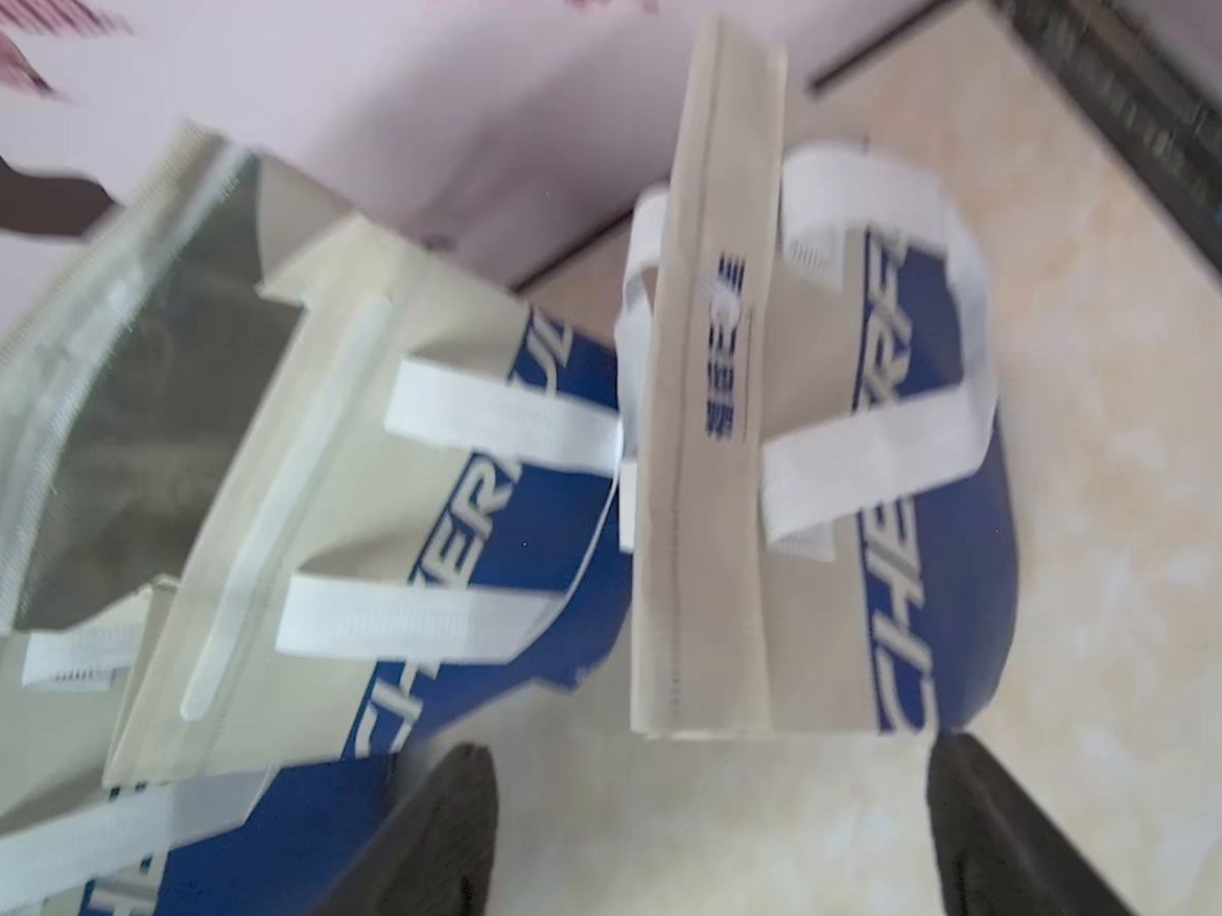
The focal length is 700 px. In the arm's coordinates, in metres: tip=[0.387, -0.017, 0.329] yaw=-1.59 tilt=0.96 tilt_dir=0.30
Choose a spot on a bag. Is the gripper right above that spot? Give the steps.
Bag: pixel (812, 461)
Where the gripper would land: (966, 740)
Gap right in the picture ~ -0.011 m
Gap up in the picture ~ 0.074 m
Picture right, in the arm's axes = (cos(yaw), sin(yaw)) = (cos(-1.59), sin(-1.59)) = (-0.019, -1.000)
Picture up, in the arm's axes = (-sin(yaw), cos(yaw)) = (1.000, -0.019)
Move = gap right * picture right + gap up * picture up = -0.011 * (-0.019, -1.000) + 0.074 * (1.000, -0.019) = (0.074, 0.010) m
Goal = tip + move = (0.387, -0.017) + (0.074, 0.010) = (0.461, -0.007) m
Distance to move = sqrt(0.074**2 + 0.010**2) = 0.075 m
Lined up (within 0.02 m)? 0.075 >= 0.02, so no
